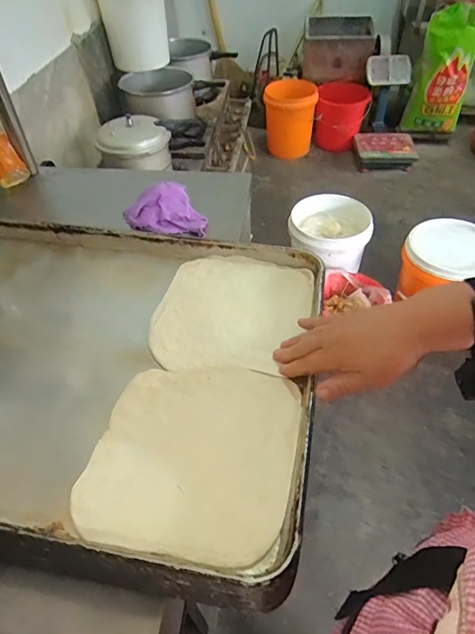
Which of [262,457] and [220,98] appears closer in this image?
[262,457]

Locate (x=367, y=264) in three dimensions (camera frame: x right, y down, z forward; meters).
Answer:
(0.651, -0.265, 2.160)

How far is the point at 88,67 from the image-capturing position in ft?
5.87

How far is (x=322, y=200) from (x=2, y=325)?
142.3 centimetres

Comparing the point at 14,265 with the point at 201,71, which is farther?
the point at 201,71

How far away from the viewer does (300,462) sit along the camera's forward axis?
384 millimetres

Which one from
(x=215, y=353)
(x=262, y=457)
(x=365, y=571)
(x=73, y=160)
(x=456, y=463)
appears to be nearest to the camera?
(x=262, y=457)

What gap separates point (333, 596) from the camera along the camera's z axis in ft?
3.56

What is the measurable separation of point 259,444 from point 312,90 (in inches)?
98.93

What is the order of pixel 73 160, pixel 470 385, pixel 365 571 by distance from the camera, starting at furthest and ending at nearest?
pixel 73 160
pixel 365 571
pixel 470 385

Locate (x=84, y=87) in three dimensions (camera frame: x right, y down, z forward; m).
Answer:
(-0.627, -0.942, 1.764)

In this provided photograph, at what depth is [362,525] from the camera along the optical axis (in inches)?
47.89

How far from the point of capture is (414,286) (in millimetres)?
1551

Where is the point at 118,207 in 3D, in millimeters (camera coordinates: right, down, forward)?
(-295, -269, 1062)

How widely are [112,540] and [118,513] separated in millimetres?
22

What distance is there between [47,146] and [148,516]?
160.8cm

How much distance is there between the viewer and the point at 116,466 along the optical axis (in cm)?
41.0

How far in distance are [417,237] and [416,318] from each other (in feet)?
4.13

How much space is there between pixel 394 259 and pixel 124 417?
193.5 cm

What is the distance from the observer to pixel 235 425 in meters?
0.43

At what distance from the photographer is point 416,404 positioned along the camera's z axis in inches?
58.93

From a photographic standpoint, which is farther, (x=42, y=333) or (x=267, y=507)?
(x=42, y=333)

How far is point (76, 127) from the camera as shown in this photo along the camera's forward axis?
171.5 cm
